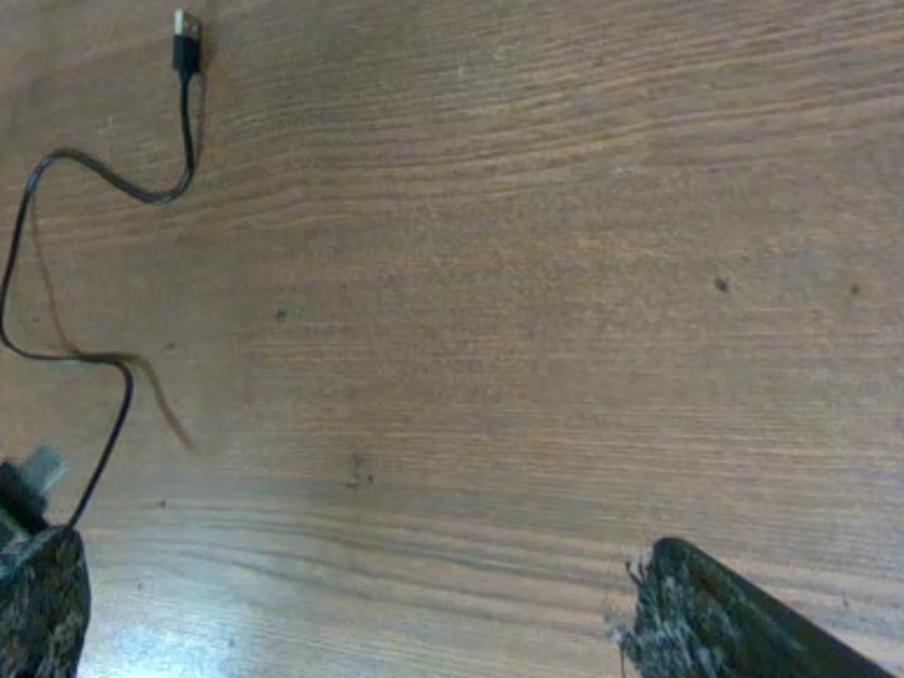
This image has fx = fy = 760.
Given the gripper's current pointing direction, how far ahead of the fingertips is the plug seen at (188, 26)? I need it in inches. 12.9
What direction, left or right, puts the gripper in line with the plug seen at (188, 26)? left
